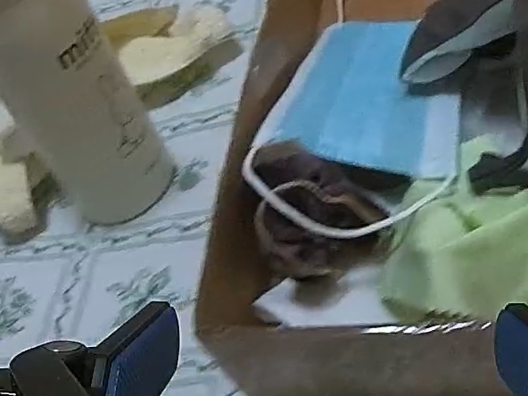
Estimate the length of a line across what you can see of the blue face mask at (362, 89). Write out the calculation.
Real size ≈ 9.4 cm
Edge pixels: (295, 74), (461, 112)
Size in pixels = √((461 − 295)² + (112 − 74)²) = 170 px
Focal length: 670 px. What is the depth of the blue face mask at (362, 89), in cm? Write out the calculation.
Distance = focal length × real size ÷ size in pixels = 670 × 9.4 ÷ 170 = 37.0 cm
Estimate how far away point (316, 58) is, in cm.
39.2
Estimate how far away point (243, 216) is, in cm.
28.9
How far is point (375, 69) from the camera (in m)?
0.38
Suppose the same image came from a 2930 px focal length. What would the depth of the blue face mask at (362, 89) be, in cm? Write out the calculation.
Distance = focal length × real size ÷ size in pixels = 2930 × 9.4 ÷ 170 = 162.0 cm
